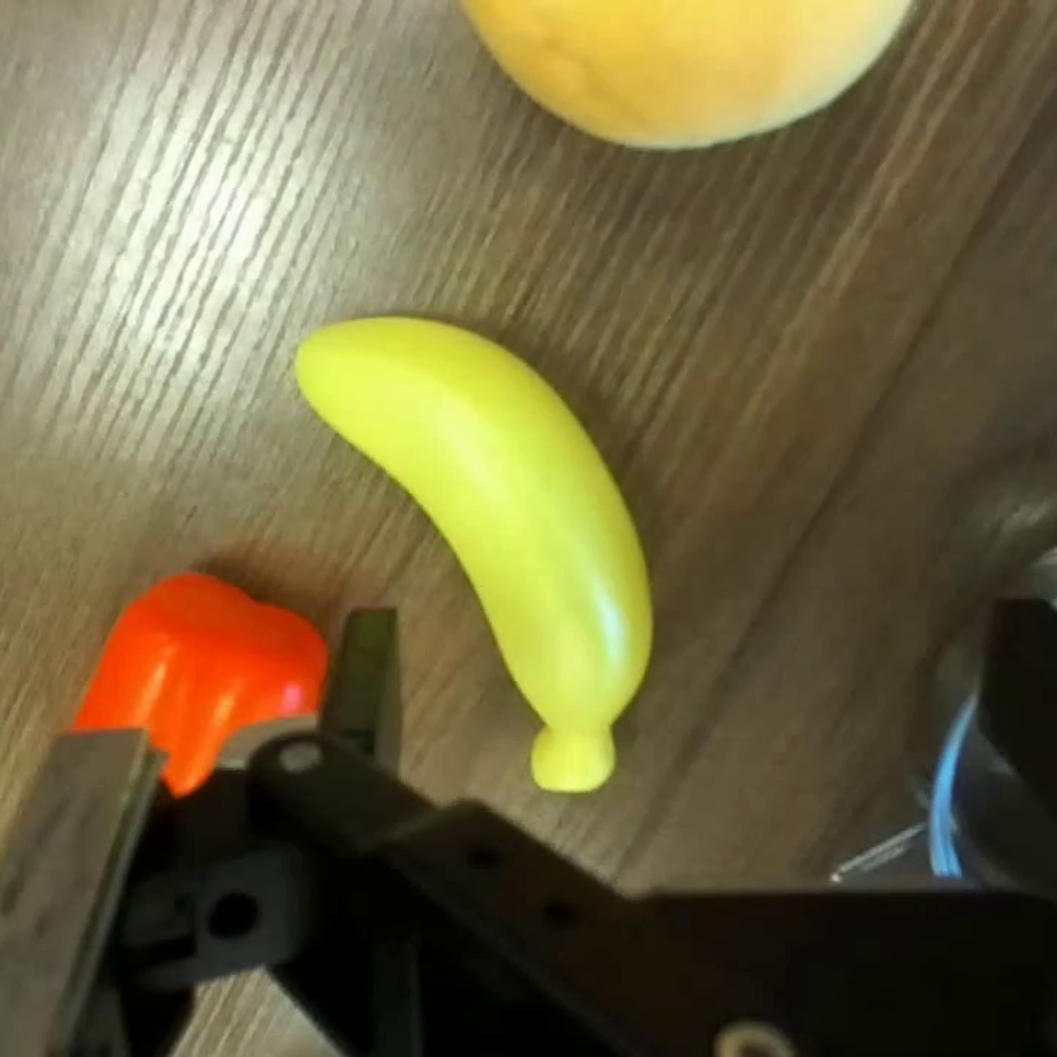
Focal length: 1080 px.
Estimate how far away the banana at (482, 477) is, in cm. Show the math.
Actual size ≈ 8.6 cm
Endpoints: (386, 317), (622, 709)
Apparent size = √((622 − 386)² + (709 − 317)²) = 458 px
Distance = focal length × actual size / apparent size = 1080 × 8.6 / 458 = 20.3 cm
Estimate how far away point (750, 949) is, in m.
0.09
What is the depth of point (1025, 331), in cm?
19.2
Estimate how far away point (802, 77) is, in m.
0.14
